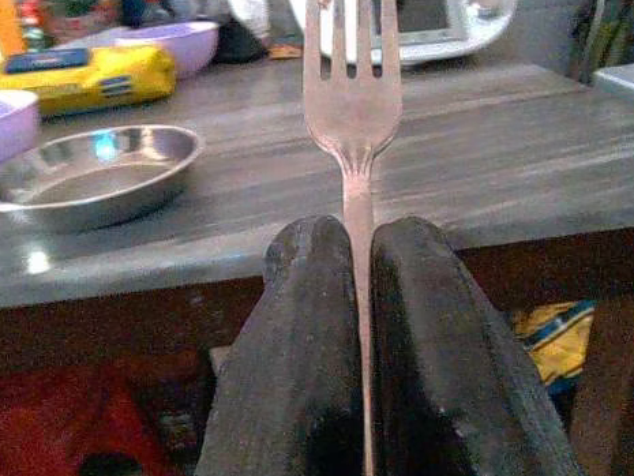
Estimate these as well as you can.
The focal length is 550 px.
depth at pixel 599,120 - 46 centimetres
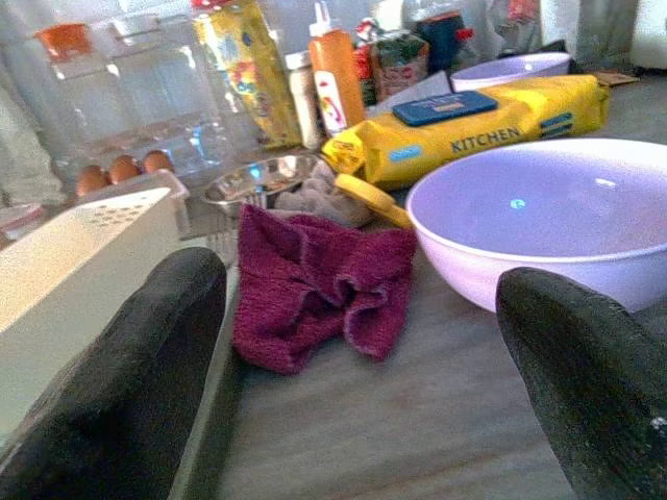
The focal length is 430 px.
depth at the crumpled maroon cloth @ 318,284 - 24 centimetres
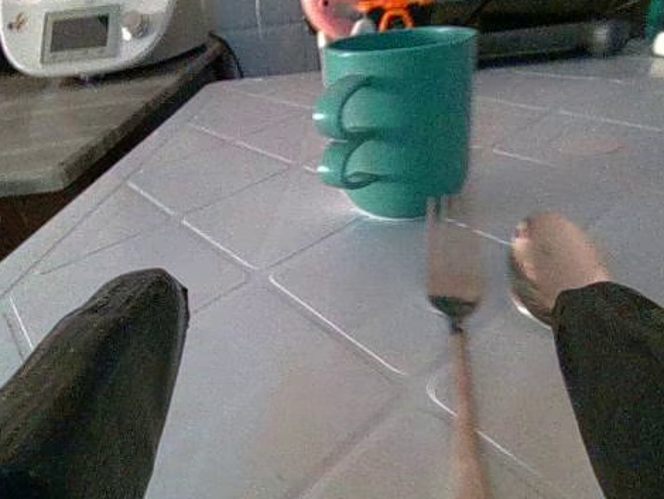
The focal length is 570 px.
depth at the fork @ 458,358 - 21 centimetres
